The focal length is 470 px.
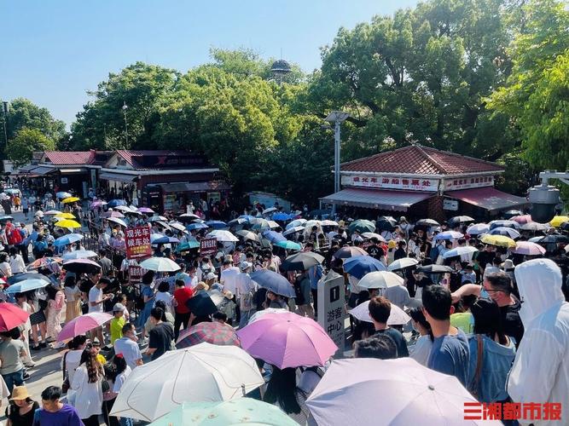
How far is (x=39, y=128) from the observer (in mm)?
67938

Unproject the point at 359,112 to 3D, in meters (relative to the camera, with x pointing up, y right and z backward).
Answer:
(5.69, 4.22, -26.67)

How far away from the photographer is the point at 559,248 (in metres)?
11.2

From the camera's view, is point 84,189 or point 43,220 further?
point 84,189

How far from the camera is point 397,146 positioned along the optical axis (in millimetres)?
24703

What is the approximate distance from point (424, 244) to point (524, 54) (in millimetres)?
8514

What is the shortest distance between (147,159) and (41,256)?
15497 millimetres

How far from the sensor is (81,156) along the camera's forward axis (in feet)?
126

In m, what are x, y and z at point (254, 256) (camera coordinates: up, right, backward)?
(-1.08, -0.74, -11.70)

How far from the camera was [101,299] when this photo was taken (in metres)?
8.98

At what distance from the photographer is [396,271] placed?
1137cm

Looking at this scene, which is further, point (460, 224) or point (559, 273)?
point (460, 224)

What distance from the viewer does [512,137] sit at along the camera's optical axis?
22.2m

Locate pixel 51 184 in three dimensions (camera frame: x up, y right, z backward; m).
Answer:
(2.30, -18.73, -38.12)

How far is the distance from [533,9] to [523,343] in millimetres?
17544

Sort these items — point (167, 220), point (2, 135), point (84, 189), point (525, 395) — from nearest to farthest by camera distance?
1. point (525, 395)
2. point (167, 220)
3. point (84, 189)
4. point (2, 135)

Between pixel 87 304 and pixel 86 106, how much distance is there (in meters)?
37.9

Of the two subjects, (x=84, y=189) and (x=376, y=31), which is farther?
(x=84, y=189)

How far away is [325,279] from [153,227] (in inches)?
485

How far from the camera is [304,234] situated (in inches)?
629

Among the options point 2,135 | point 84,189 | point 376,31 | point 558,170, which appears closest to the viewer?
point 558,170

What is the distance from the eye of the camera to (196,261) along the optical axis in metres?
11.1

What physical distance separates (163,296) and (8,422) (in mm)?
3551
